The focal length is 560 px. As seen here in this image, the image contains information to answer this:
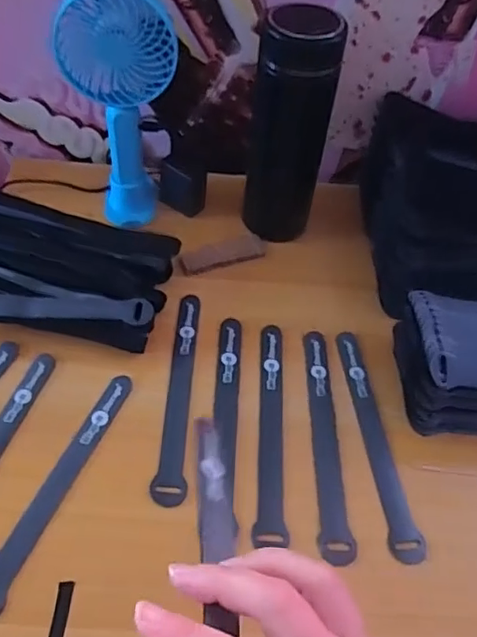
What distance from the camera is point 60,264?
0.522 meters

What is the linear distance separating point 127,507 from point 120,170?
34.6cm

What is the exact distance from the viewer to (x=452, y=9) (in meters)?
0.574

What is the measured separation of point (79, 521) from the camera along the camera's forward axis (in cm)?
40.0

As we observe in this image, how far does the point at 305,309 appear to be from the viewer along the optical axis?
1.793 ft

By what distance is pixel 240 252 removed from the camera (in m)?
0.592

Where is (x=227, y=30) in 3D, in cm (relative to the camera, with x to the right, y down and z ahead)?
(-1.1, -29.6, 58.3)

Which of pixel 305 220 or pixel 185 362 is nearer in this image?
pixel 185 362

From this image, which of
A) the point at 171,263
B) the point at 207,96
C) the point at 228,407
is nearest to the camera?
the point at 228,407

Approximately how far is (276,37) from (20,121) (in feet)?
1.137

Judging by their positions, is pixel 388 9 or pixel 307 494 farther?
pixel 388 9

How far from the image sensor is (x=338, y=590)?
23.9cm

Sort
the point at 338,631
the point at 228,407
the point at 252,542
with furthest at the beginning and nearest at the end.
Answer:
the point at 228,407 → the point at 252,542 → the point at 338,631

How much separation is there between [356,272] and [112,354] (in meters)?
0.264

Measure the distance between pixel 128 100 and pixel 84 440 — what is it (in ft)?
1.072

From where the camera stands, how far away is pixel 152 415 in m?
0.459

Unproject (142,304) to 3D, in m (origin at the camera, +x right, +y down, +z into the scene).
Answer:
(-0.083, -0.012, 0.484)

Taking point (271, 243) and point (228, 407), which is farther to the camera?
point (271, 243)

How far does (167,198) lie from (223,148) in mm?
101

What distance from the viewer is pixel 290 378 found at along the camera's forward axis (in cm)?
49.4

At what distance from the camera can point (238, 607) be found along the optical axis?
226mm

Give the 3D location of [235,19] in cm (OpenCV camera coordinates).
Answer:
(-0.3, -30.4, 57.5)

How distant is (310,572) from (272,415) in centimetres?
23.0
